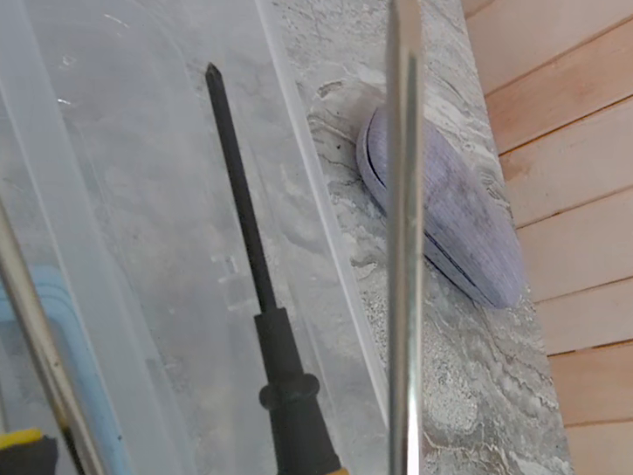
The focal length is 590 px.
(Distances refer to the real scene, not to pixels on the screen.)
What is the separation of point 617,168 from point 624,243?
6.0 centimetres

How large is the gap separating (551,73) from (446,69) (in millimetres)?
121

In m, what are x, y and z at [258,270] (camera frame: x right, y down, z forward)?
(-0.014, 0.009, 0.163)

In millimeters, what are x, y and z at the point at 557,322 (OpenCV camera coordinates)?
(230, 76, 525)

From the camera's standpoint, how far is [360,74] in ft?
1.29

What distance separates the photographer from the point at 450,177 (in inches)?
14.36

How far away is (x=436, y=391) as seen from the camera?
1.189 feet

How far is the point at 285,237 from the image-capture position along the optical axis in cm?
31.9

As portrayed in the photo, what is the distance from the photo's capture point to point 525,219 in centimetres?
54.4

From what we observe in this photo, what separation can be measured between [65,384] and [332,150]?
254 millimetres

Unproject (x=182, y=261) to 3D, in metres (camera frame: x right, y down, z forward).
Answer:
(-0.058, 0.012, 0.279)

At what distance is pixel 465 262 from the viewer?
0.37 metres

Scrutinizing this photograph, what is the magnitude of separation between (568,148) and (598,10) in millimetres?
106

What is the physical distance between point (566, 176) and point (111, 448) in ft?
1.57

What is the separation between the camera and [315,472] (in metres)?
0.14

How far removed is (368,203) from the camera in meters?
0.37

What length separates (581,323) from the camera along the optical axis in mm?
509

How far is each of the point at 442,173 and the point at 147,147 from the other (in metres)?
0.17
